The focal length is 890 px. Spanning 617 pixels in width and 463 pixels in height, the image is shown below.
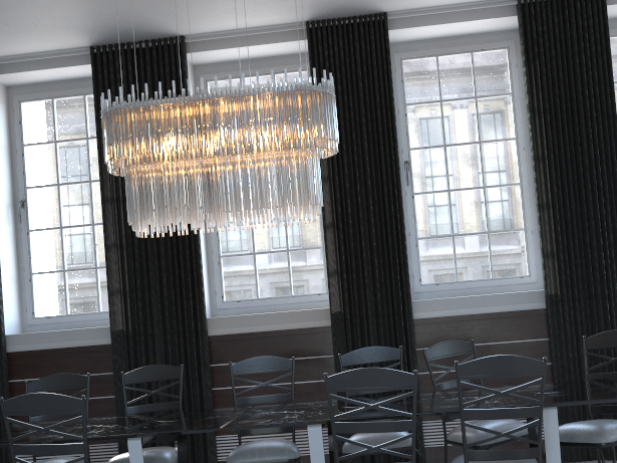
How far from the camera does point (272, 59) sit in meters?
7.01

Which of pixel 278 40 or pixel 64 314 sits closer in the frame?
pixel 278 40

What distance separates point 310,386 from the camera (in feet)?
21.1

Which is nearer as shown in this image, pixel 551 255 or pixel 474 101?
pixel 551 255

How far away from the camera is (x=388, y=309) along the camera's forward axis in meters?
6.35

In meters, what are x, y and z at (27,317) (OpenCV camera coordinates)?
(-2.22, 0.69, 7.16)

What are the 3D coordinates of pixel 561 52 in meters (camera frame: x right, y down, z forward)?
(1.80, -1.27, 6.28)

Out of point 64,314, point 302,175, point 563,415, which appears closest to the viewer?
point 302,175

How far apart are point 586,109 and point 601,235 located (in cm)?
89

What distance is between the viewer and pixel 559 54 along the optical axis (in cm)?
625

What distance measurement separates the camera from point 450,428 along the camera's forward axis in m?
6.27

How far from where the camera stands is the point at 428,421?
6298 millimetres

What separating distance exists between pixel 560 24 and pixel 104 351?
13.4 feet

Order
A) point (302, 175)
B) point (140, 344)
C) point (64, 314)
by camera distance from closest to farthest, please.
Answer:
point (302, 175) < point (140, 344) < point (64, 314)

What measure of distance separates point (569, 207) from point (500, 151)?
77cm

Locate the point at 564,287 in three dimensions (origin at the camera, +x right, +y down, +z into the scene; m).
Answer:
(1.79, 0.39, 6.15)

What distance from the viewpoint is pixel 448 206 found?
22.1ft

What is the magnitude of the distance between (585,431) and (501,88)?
9.80 feet

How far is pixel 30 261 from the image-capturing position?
7196 millimetres

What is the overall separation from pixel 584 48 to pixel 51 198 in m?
4.25

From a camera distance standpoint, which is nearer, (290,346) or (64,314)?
(290,346)

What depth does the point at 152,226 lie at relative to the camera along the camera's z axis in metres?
4.71

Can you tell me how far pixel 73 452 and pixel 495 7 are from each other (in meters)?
4.28
